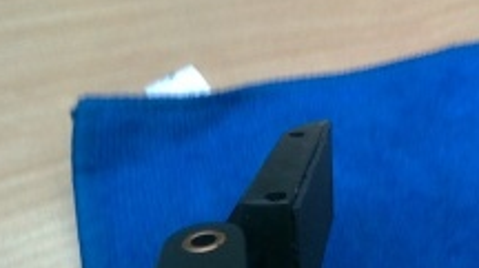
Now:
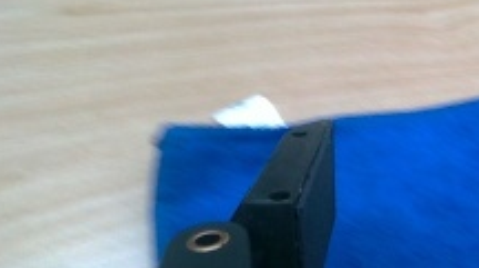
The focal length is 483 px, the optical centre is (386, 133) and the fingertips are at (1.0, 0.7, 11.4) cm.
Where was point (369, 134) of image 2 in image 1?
[303, 99]
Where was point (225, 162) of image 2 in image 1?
[152, 133]
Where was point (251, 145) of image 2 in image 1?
[178, 114]
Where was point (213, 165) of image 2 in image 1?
[141, 135]
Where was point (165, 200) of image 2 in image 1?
[86, 170]
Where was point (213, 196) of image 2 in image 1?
[143, 166]
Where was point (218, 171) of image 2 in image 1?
[146, 142]
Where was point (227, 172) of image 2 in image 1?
[155, 141]
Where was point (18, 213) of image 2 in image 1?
out of view
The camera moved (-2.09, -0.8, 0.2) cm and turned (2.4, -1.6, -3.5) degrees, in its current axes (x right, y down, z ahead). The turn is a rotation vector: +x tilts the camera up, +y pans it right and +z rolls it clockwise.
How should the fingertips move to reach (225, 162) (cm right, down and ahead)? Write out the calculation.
Same point in image 1: (152, 133)
Lens distortion: small
With the camera's turn undone = (152, 133) rotated by (-2.4, 1.6, 3.5) degrees = (168, 139)
Shift in x = 168 − 225 = -57 px
Pixels from centre = 168 − 386 = -218 px
Depth = (focal length × move right − pixels from centre × move ahead) / shift = (483 × (-2.09) − (-218) × 0.2) / (-57) = (-1009.47 − (-43.6)) / (-57) = -965.87 / (-57) = 16.9 cm
Right of the camera = (x − centre x) × depth / focal length = (225 − 386) × 16.9 / 483 = -5.6 cm
Down from the camera = (y − centre y) × depth / focal length = (162 − 133) × 16.9 / 483 = 1.0 cm
Offset = (right, down, depth) − fingertips = (-5.6, 1.0, 16.9) − (1.0, 0.7, 11.4) = (-6.6, 0.3, 5.5) cm
If I closed now, would that point be between the fingertips? no
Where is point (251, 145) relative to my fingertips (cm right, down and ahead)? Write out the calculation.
Same point in image 1: (178, 114)
Lens distortion: small
With the camera's turn undone = (178, 114) rotated by (-2.4, 1.6, 3.5) degrees = (195, 122)
Shift in x = 195 − 251 = -56 px
Pixels from centre = 195 − 386 = -191 px
Depth = (focal length × move right − pixels from centre × move ahead) / shift = (483 × (-2.09) − (-191) × 0.2) / (-56) = (-1009.47 − (-38.2)) / (-56) = -971.27 / (-56) = 17.3 cm
Right of the camera = (x − centre x) × depth / focal length = (251 − 386) × 17.3 / 483 = -4.8 cm
Down from the camera = (y − centre y) × depth / focal length = (145 − 133) × 17.3 / 483 = 0.4 cm
Offset = (right, down, depth) − fingertips = (-4.8, 0.4, 17.3) − (1.0, 0.7, 11.4) = (-5.8, -0.3, 5.9) cm
If I closed now, would that point be between the fingertips? no
